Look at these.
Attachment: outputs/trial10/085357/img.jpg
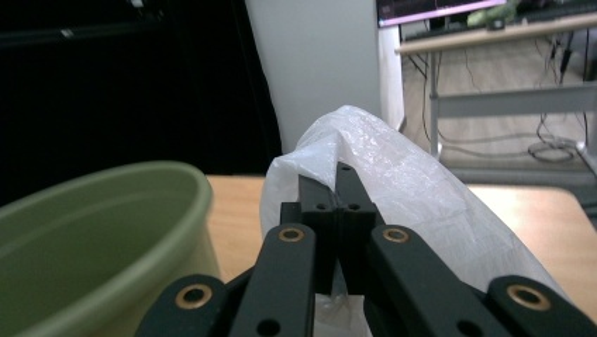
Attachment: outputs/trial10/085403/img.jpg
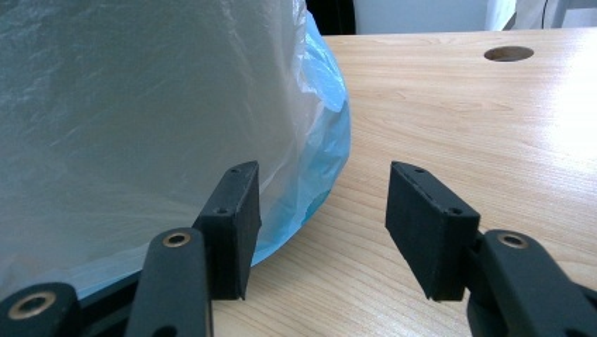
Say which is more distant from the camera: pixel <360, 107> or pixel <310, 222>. Pixel <360, 107>, by depth.
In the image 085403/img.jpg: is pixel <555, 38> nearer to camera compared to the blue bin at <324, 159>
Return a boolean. false
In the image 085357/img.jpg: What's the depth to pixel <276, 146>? I'd estimate 203.9cm.
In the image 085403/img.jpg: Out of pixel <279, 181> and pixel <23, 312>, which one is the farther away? Looks like pixel <279, 181>.
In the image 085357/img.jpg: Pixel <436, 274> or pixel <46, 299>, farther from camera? The farther one is pixel <46, 299>.
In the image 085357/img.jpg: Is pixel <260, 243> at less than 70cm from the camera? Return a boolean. true
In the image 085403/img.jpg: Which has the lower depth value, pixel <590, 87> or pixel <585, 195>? pixel <585, 195>
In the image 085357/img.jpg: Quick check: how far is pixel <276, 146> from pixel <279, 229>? About 197.7cm.
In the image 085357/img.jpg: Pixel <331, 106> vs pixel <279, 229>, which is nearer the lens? It's pixel <279, 229>.
